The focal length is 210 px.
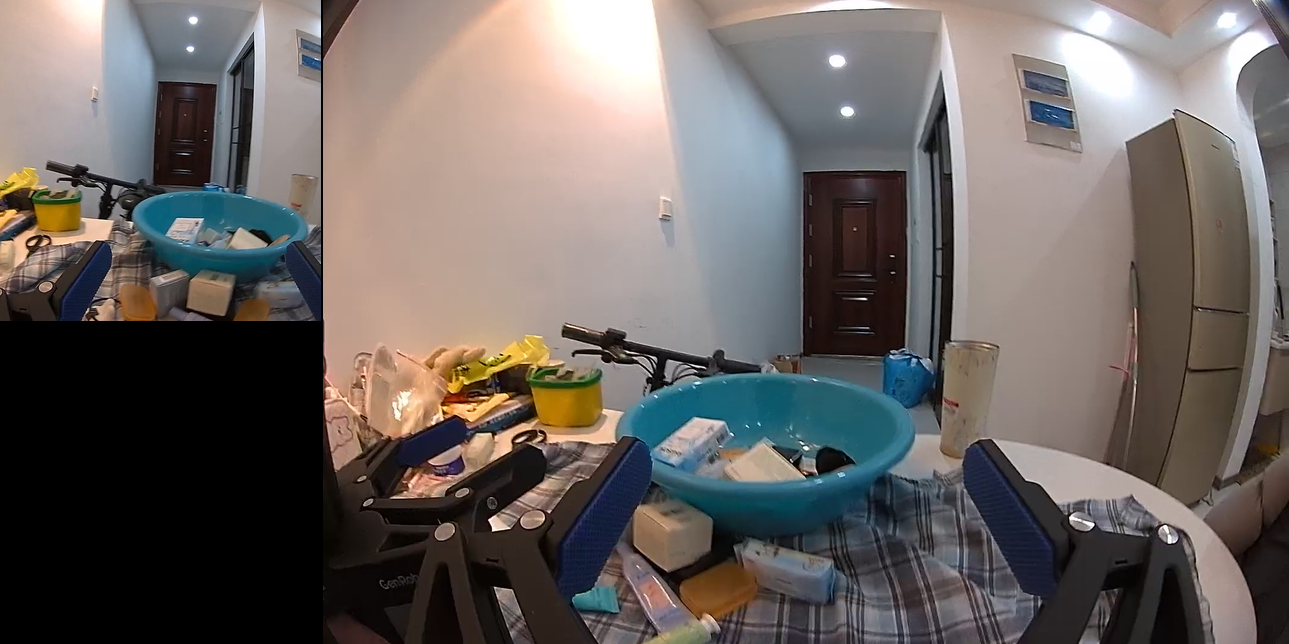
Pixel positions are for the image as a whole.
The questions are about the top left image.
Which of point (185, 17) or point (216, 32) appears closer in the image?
point (185, 17)

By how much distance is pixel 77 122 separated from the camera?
1.185m

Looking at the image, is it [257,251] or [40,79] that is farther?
[40,79]

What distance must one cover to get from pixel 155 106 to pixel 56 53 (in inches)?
132.02

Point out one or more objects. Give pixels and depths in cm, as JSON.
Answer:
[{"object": "yellow tub", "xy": [57, 210], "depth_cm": 46.8}, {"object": "cream box", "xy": [211, 290], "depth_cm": 20.7}, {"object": "grey box", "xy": [169, 288], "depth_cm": 22.1}, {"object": "blue basin", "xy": [219, 258], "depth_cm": 22.7}, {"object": "bicycle handlebar", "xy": [97, 177], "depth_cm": 71.9}]

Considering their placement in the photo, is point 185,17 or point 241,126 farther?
point 241,126

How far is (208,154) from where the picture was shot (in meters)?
4.218

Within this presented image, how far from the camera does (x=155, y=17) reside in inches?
82.66

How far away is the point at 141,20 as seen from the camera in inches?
85.85

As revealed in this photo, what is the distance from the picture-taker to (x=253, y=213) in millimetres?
474

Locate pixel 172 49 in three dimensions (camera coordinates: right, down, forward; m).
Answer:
(0.115, -1.840, 3.113)

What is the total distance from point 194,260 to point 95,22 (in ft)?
4.817

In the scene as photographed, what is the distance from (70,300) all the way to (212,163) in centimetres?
415.5

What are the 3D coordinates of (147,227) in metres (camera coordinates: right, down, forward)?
(-0.023, 0.103, 0.312)

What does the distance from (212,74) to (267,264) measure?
14.141 ft

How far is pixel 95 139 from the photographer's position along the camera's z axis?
4.819ft

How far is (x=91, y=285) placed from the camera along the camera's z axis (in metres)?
0.083

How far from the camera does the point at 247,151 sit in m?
2.401
